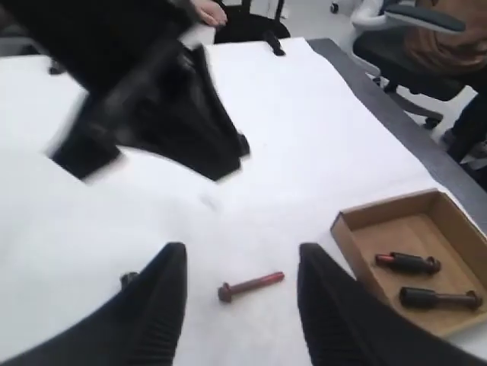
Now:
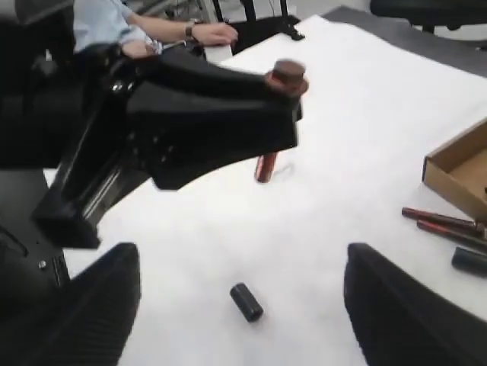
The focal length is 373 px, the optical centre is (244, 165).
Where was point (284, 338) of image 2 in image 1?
hidden
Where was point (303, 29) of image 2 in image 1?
[286, 46]
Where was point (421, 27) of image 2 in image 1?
[387, 81]
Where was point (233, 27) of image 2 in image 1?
[224, 11]
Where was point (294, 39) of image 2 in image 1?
[275, 52]
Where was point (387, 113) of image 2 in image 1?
[326, 158]
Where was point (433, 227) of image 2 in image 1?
hidden
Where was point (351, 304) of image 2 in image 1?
on the gripper
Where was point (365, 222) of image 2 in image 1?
[270, 249]
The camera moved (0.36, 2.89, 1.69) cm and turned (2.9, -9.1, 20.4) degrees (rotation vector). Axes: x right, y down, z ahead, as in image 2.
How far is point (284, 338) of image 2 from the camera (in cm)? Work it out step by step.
Match in image 1: hidden, so can't triangulate
Depth by eye ~ 32.8 cm
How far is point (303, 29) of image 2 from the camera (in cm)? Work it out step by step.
Match in image 1: (286, 46)
Lens distortion: small
With the camera's turn undone = (286, 46) rotated by (-2.9, 9.1, -20.4) degrees = (303, 46)
Parallax in y = 46 - 29 = 17 px
Pixels from centre = 46 - 165 = -119 px
Depth = (focal length * move down - pixels from centre * move ahead) / parallax = (373 * 2.89 - (-119) * 1.69) / 17 = (1077.97 - (-201.11)) / 17 = 1279.08 / 17 = 75.2 cm
